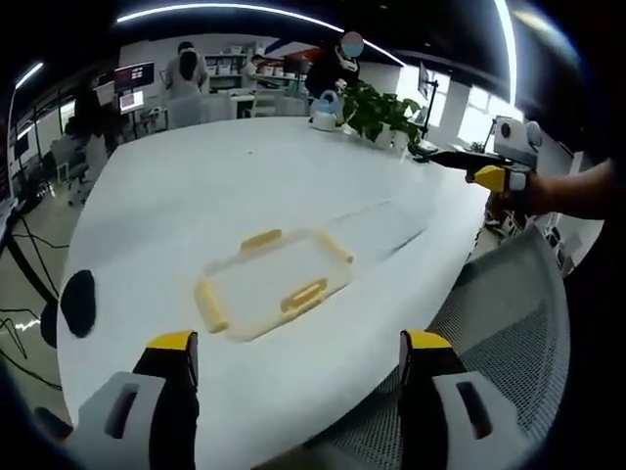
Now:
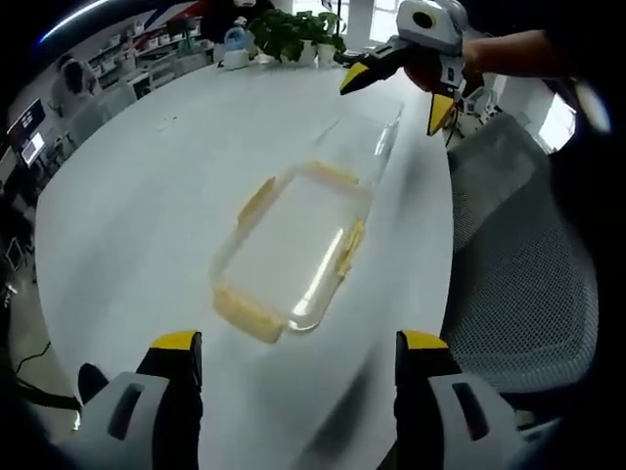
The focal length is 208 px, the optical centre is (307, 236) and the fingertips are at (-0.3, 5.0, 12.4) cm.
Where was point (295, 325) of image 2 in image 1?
[234, 332]
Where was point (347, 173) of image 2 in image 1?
[345, 251]
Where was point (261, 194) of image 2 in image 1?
[267, 237]
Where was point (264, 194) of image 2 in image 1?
[270, 239]
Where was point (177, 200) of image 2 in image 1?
[216, 214]
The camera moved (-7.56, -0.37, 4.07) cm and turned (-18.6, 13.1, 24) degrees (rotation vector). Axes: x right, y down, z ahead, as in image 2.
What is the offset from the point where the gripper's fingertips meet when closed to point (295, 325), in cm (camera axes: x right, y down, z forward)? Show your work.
In image 1: (234, 332)
Lens distortion: large, but it mostly cancels out here
Corrected for the turn = (234, 332) rotated by (18.6, -13.1, -24) degrees = (221, 294)
Disparity in x = 221 − 295 = -74 px
Pixels from centre = 221 − 307 = -86 px
Depth = (focal length × move right − pixels from centre × move ahead) / disparity = (208 × (-7.56) − (-86) × 4.07) / (-74) = (-1572.48 − (-350.02)) / (-74) = -1222.46 / (-74) = 16.5 cm
Right of the camera ≈ -1.0 cm
Down from the camera ≈ 7.5 cm
Offset = (right, down, depth) − fingertips = (-1.0, 7.5, 16.5) − (-0.3, 5.0, 12.4) = (-0.7, 2.5, 4.1) cm
Would the fingertips close on that exact spot? no
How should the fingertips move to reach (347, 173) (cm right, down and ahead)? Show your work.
In image 1: (345, 251)
Lens distortion: small
Corrected for the turn = (345, 251) rotated by (18.6, -13.1, -24) degrees = (287, 177)
Disparity in x = 287 − 347 = -60 px
Pixels from centre = 287 − 307 = -20 px
Depth = (focal length × move right − pixels from centre × move ahead) / disparity = (208 × (-7.56) − (-20) × 4.07) / (-60) = (-1572.48 − (-81.4)) / (-60) = -1491.08 / (-60) = 24.9 cm
Right of the camera ≈ 5.0 cm
Down from the camera ≈ -7.8 cm
Offset = (right, down, depth) − fingertips = (5.0, -7.8, 24.9) − (-0.3, 5.0, 12.4) = (5.3, -12.8, 12.5) cm
Would the fingertips close on that exact spot? no
